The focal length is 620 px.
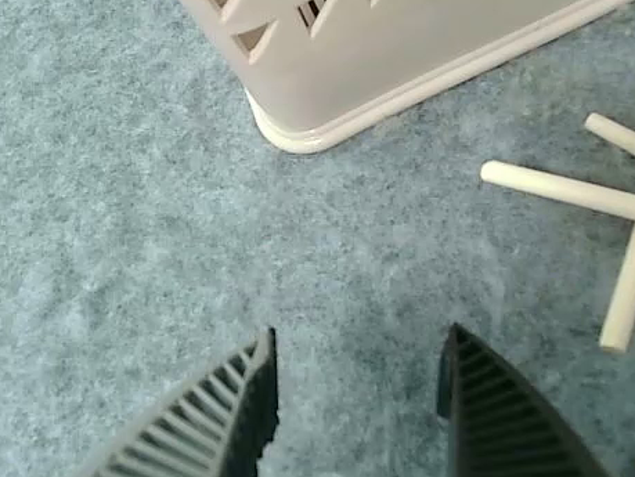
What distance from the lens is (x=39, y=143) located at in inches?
8.36

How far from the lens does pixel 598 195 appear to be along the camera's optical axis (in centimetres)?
14.4

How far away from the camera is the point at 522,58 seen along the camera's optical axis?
0.168 meters

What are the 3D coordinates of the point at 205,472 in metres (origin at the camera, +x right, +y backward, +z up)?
(-0.016, -0.088, -0.033)

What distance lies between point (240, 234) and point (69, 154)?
0.231 ft

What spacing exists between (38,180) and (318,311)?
0.356ft

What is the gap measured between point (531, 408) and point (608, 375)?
0.049 meters

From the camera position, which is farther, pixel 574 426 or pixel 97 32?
pixel 97 32

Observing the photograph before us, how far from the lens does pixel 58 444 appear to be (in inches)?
6.83

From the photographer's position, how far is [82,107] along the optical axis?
21.2cm

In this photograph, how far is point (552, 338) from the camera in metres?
0.143

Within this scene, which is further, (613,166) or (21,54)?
(21,54)

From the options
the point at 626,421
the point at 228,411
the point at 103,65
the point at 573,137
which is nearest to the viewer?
the point at 228,411

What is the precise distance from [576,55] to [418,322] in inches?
3.24

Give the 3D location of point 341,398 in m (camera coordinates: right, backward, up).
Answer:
(0.006, -0.154, -0.040)

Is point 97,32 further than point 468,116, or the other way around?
point 97,32

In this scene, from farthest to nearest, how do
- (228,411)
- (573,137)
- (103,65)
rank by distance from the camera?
(103,65) > (573,137) > (228,411)

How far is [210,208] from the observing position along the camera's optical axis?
183 millimetres

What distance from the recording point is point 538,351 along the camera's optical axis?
143 mm

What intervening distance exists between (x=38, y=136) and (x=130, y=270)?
65 millimetres

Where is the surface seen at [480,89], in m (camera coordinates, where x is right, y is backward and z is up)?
(0.045, -0.169, 0.041)

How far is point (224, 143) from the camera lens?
18.9cm

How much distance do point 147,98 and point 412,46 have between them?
93 millimetres
